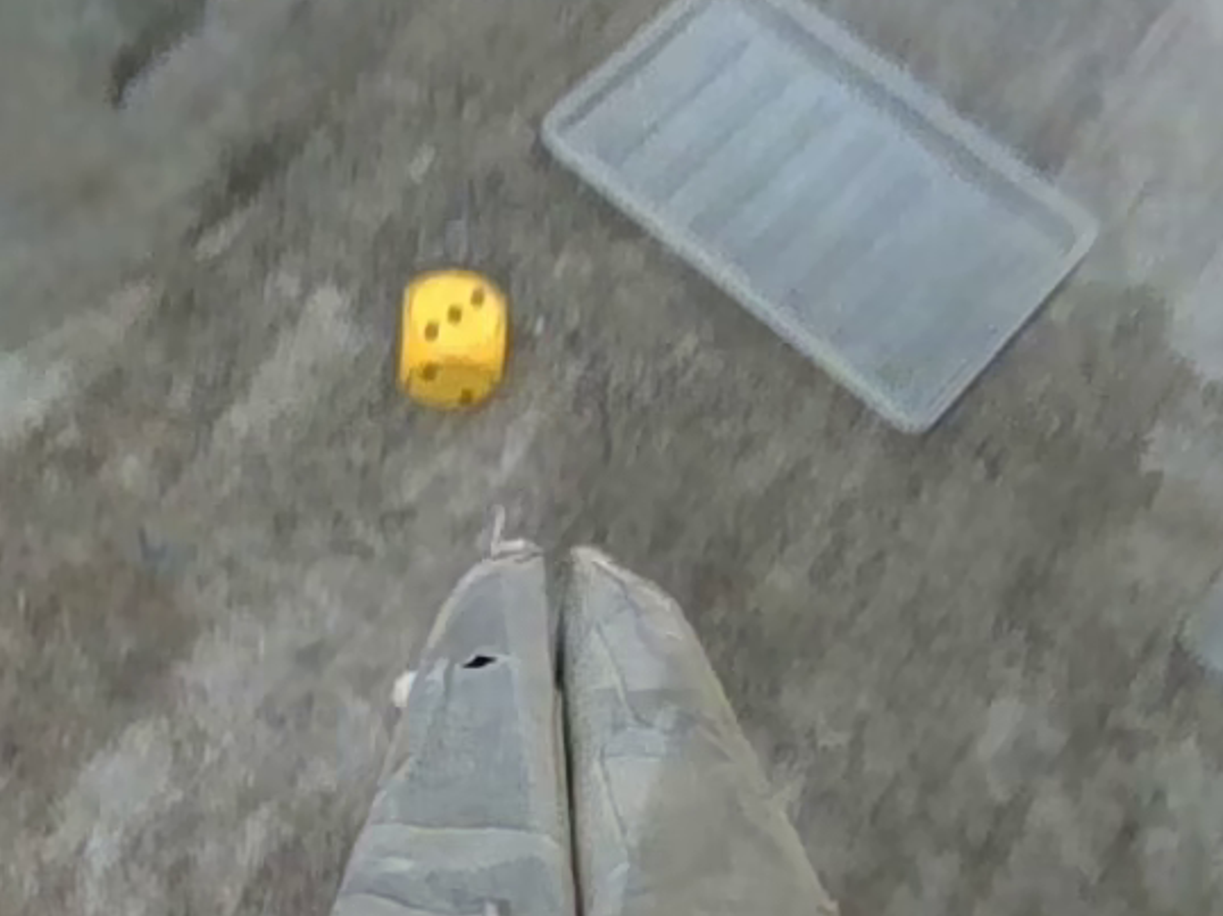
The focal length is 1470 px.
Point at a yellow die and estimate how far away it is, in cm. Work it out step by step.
Position in the image: (455, 314)
Opposite edges: (452, 271), (452, 407)
Size in the image = 407 − 271 = 136 px
Actual size ≈ 6.5 cm
Distance = focal length × actual size / size in the image = 1470 × 6.5 / 136 = 70.3 cm
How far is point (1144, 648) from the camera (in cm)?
73.4
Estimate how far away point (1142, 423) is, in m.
0.78
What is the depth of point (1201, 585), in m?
0.75
